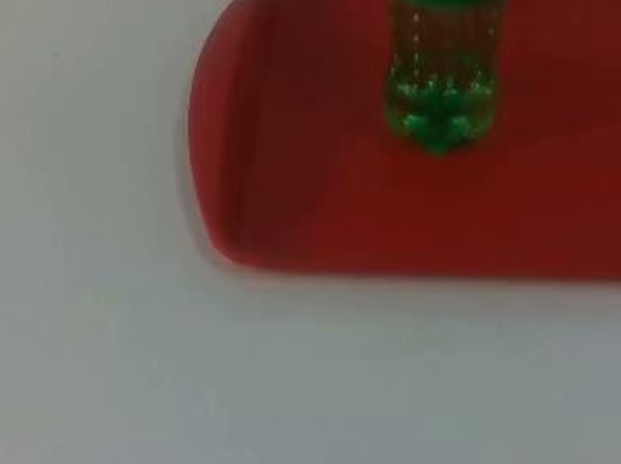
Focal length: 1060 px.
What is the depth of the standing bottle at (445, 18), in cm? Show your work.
Real size ≈ 5.5 cm
Opposite edges: (390, 17), (502, 20)
Size in the image = sqrt((502 - 390)^2 + (20 - 17)^2) = 112 px
Distance = focal length * real size / size in the image = 1060 * 5.5 / 112 = 52.1 cm
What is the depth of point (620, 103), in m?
0.596
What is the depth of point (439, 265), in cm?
52.4
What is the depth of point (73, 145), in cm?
59.9
